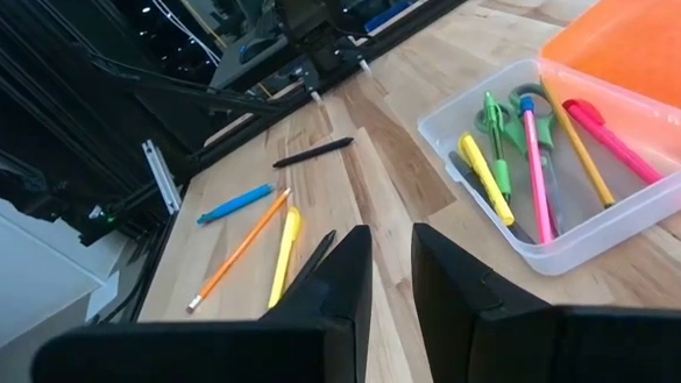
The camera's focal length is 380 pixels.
If the gripper moves 20 in in the direction it points, is it still short of the yellow highlighter @ (292, 224), or not? Yes or no?
No
If I'm looking through this camera, how far away is the yellow marker @ (468, 148) in inches? Roughly is fine.
14 in
Which way is the pink pen @ (580, 107) from the fingertips, left or right, and how far in inches? Roughly is fine.
Right by 7 in
how far till the fingertips are even with the pink pen @ (580, 107)
(in inches) Roughly is fine.
8 in
